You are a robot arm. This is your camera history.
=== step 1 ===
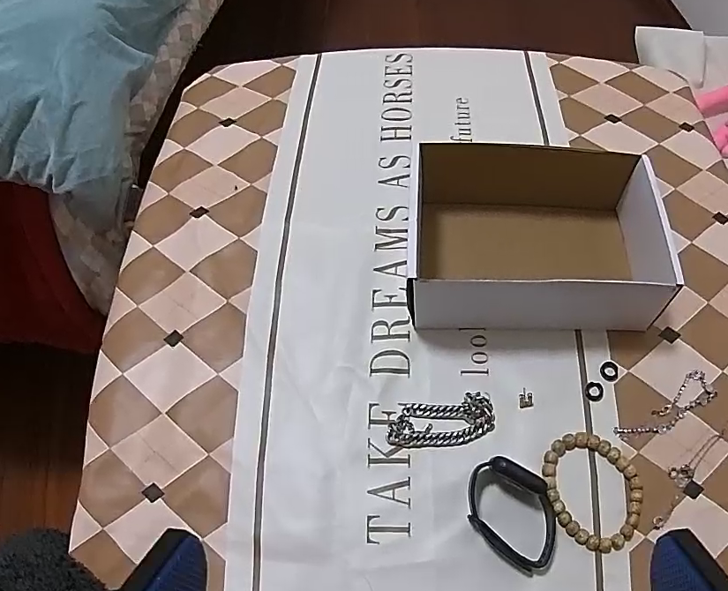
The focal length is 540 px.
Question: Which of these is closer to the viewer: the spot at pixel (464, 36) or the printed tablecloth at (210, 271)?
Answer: The printed tablecloth at (210, 271)

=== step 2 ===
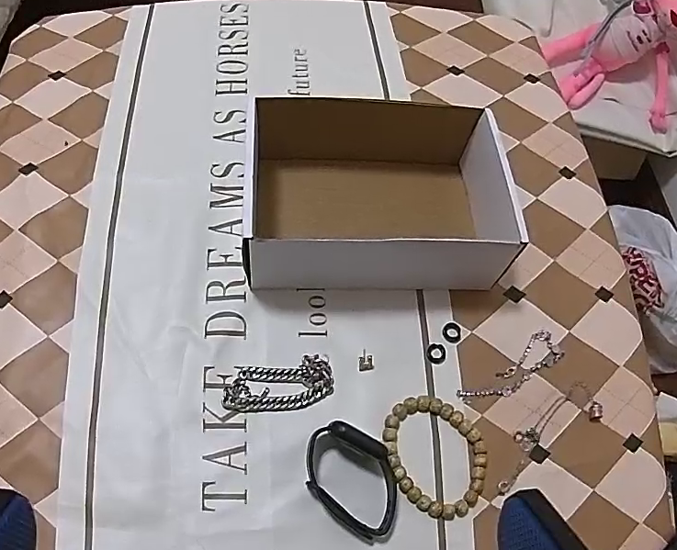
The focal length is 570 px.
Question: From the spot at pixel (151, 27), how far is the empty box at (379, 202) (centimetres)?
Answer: 30.5 cm

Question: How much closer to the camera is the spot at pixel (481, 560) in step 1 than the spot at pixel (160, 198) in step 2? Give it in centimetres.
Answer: 11.3 cm

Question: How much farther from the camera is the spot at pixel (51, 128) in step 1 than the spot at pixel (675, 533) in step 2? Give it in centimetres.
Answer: 9.0 cm

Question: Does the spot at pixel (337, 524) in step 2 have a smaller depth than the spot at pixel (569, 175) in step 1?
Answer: Yes

